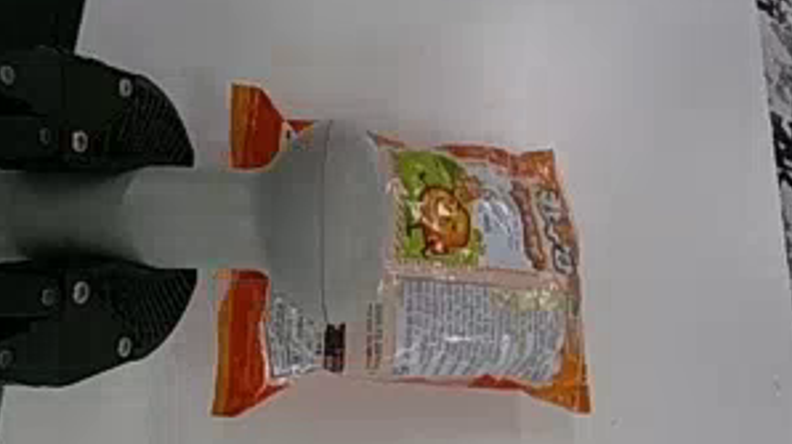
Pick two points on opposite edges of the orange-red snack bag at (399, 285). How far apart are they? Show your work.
Real span ≈ 13.1 cm
Edges: (397, 141), (401, 381)
Span in the image = √((401 − 397)² + (381 − 141)²) = 240 px
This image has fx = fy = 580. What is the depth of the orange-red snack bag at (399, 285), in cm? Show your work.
Distance from the camera = focal length × real span / span in the image = 580 × 13.1 / 240 = 31.7 cm
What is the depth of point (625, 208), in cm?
45.9
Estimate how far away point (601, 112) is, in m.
0.470
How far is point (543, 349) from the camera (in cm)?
33.0
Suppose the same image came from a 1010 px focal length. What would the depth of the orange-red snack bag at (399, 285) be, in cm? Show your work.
Distance from the camera = focal length × real span / span in the image = 1010 × 13.1 / 240 = 55.1 cm
